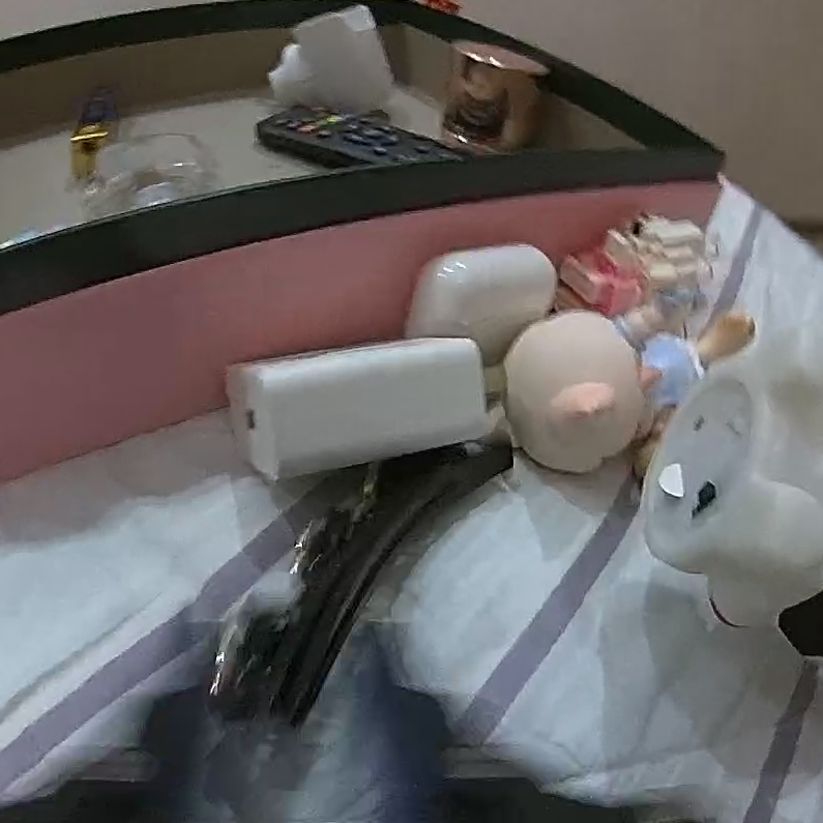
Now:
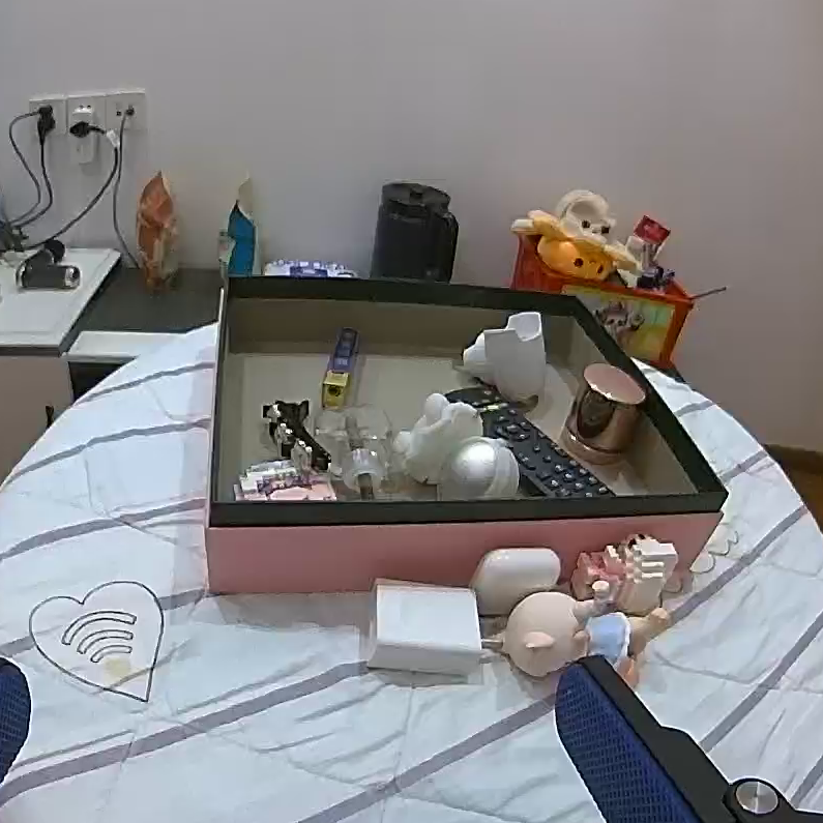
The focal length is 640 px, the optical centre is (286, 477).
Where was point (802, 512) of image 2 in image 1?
[761, 209]
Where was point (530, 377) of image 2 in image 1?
[373, 83]
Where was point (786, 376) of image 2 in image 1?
hidden
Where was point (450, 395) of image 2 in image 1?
[266, 121]
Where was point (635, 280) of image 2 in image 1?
hidden
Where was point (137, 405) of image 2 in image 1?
out of view
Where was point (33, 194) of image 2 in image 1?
out of view
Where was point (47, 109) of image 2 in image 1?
out of view
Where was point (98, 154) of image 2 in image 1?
out of view
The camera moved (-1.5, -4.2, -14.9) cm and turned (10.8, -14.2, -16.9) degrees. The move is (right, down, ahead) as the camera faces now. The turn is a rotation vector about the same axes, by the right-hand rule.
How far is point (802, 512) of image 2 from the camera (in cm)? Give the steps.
In image 1: (761, 209)
Lens distortion: too large to triangulate
Depth by eye ≈ 36.1 cm
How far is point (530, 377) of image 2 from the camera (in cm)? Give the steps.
In image 1: (373, 83)
Lens distortion: too large to triangulate
Depth by eye ≈ 41.4 cm
